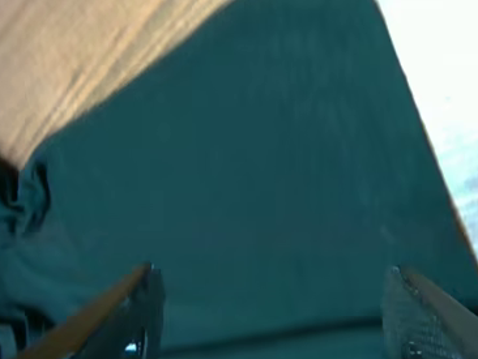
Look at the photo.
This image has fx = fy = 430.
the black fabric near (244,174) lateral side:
Left.
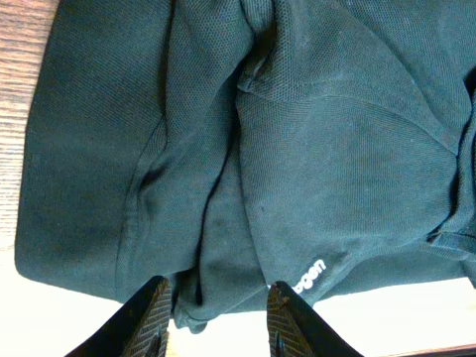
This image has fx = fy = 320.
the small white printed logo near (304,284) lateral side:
Right.
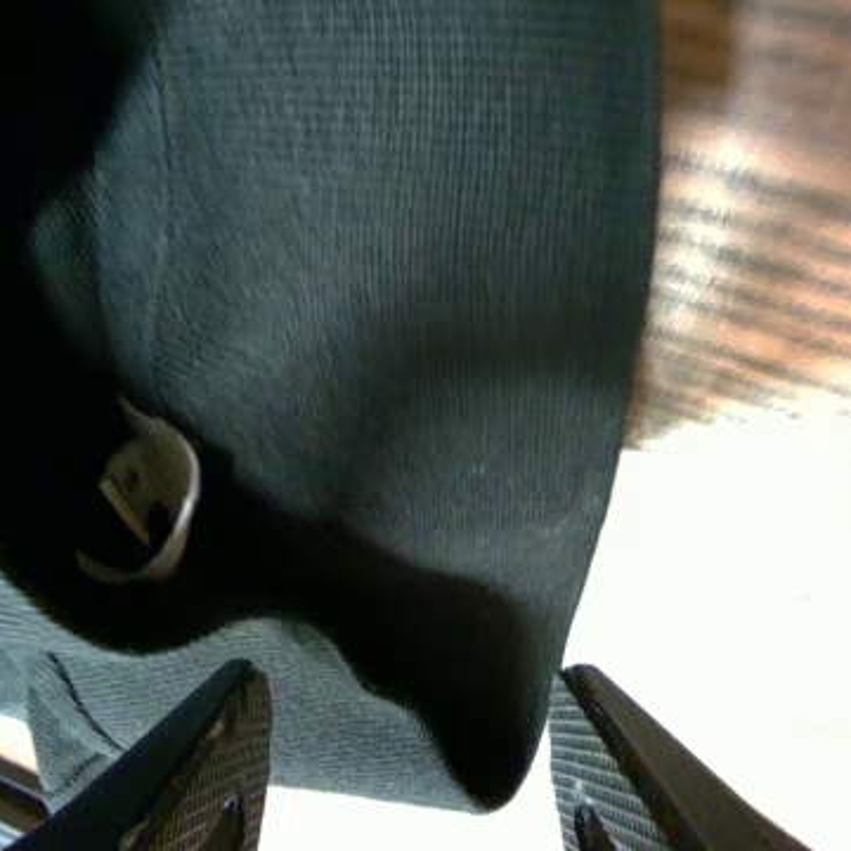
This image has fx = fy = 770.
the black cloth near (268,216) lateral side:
Left.
